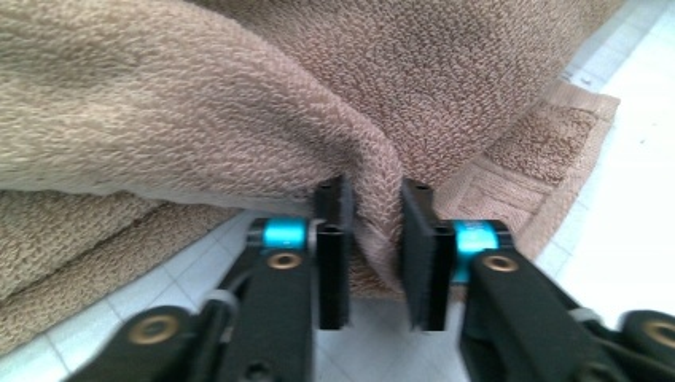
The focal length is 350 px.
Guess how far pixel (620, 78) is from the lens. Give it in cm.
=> 14.7 cm
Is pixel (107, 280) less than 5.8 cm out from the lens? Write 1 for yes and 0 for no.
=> 0
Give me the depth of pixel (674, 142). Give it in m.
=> 0.133 m
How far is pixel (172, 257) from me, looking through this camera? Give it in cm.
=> 10.1 cm
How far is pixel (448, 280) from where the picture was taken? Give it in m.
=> 0.075 m
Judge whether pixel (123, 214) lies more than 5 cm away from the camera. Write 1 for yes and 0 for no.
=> 1
